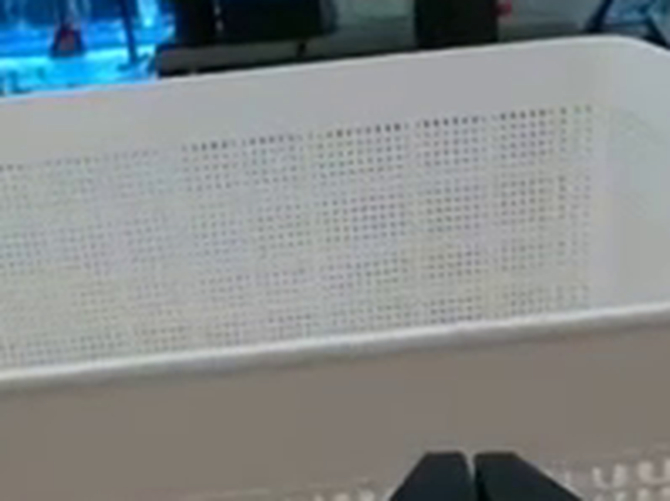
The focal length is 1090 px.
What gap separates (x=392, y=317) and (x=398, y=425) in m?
0.286

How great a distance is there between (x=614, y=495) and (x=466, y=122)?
27.5 centimetres

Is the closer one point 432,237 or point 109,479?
point 109,479

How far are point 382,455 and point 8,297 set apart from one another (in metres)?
0.313

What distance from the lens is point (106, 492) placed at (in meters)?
0.161

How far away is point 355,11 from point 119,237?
2.437ft

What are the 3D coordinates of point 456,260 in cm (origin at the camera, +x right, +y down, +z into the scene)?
(4.9, 0.4, 43.9)

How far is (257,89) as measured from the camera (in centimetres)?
42.4

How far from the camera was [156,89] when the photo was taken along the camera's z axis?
0.426m

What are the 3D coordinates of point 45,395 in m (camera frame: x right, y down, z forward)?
(-0.041, 0.021, 0.154)

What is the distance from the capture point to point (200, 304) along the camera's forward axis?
1.451 ft

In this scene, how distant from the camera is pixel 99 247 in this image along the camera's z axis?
43.7cm

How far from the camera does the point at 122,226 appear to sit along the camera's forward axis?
43.5 cm

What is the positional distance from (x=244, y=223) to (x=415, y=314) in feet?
0.257

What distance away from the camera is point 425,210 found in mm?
434

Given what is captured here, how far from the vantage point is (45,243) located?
1.431 feet

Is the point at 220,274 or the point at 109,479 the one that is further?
the point at 220,274

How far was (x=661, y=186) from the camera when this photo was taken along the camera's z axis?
0.371 metres

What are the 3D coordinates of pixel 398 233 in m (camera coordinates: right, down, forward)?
(0.026, -0.006, 0.436)

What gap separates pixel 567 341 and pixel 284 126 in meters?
0.285
